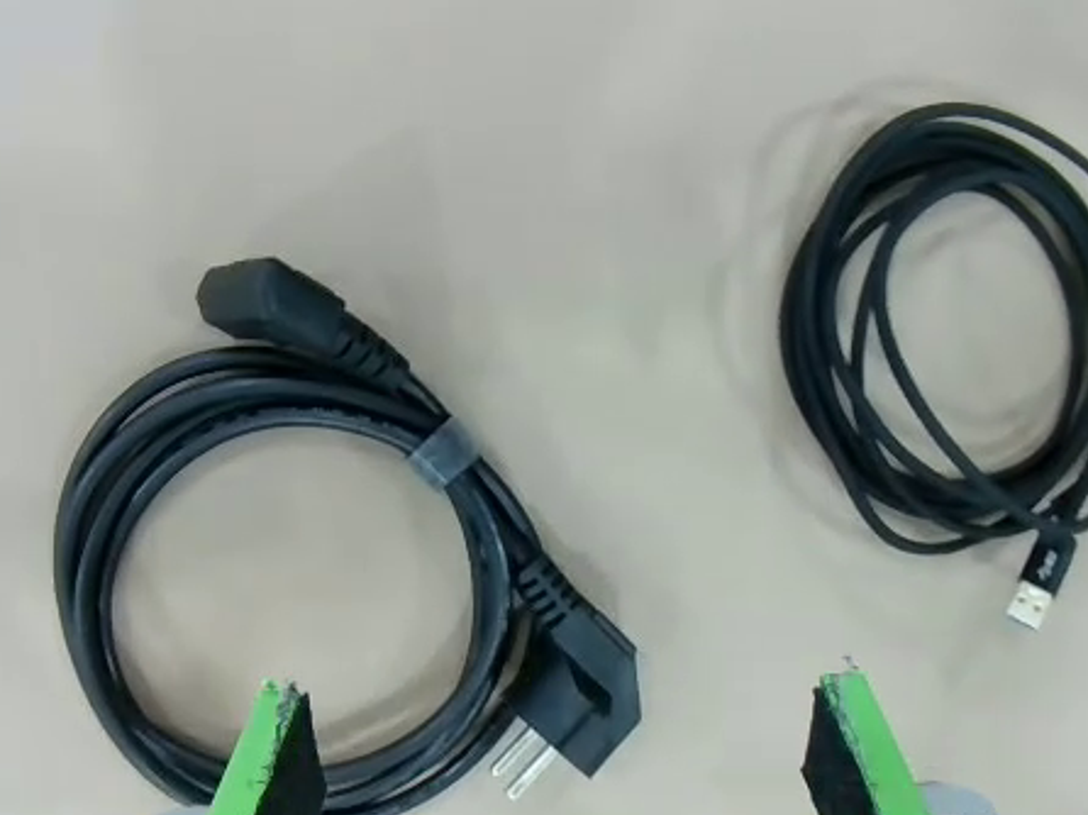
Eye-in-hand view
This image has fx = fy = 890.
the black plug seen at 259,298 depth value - 20.2 cm
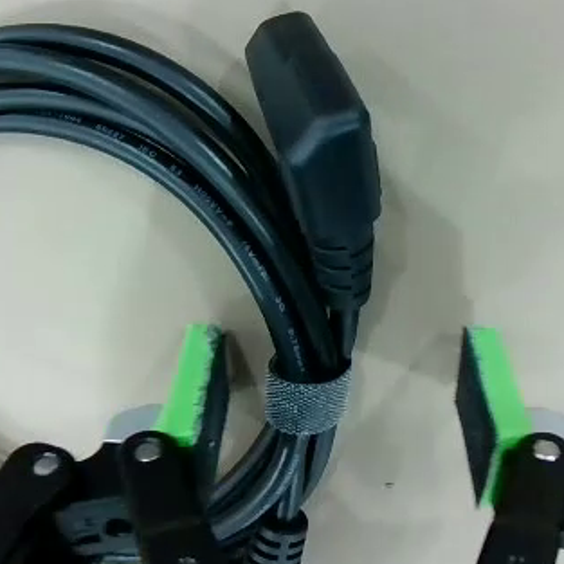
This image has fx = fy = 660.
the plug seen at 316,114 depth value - 10.7 cm
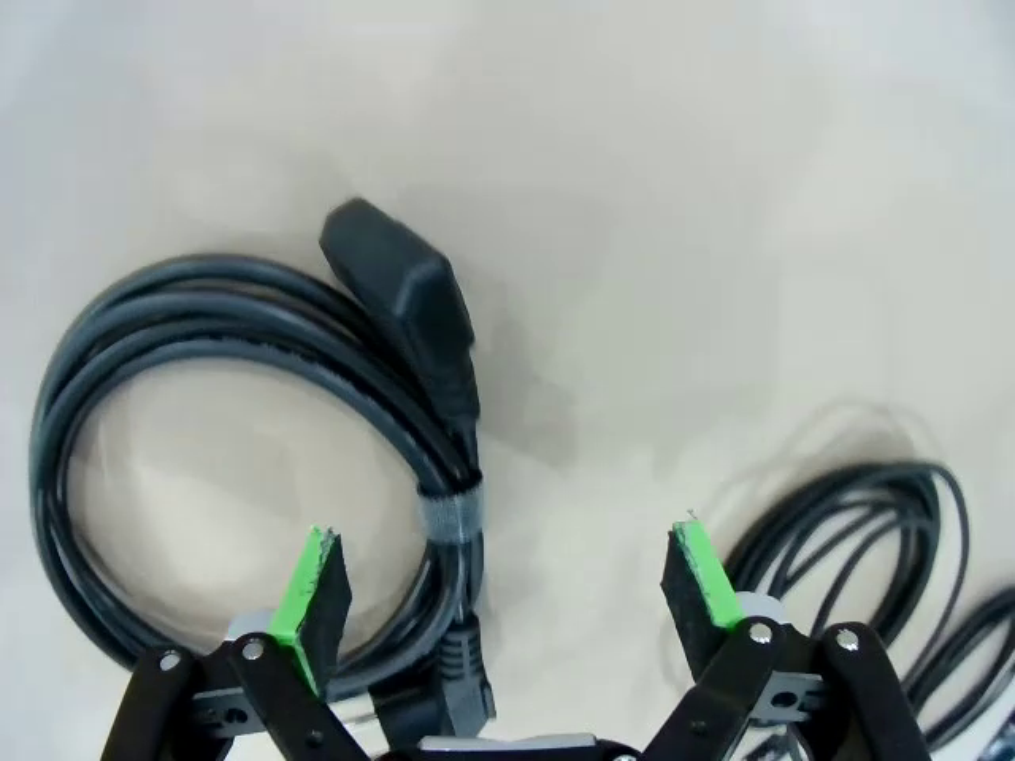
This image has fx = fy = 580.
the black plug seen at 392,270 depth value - 10.9 cm
